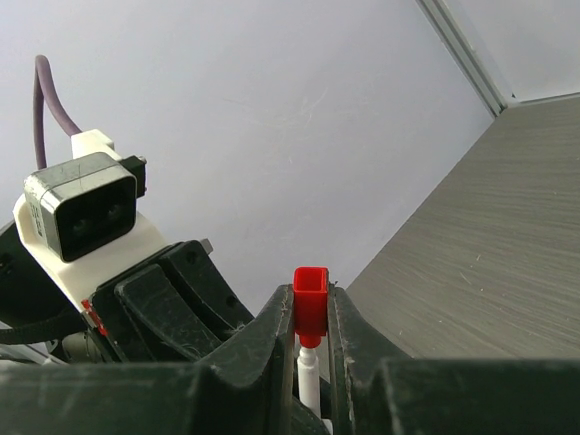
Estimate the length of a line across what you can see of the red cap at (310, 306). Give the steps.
Actual size ~ 3.1 cm
Endpoints: (310, 267), (310, 347)
Size in pixels = 347 - 267 = 80 px
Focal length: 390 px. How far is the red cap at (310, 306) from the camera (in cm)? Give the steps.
Distance from the camera = focal length * actual size / size in pixels = 390 * 3.1 / 80 = 15.1 cm
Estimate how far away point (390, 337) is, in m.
0.621
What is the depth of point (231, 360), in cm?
7.9
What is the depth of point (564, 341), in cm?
42.0
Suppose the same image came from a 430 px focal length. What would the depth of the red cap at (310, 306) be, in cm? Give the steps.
Distance from the camera = focal length * actual size / size in pixels = 430 * 3.1 / 80 = 16.7 cm
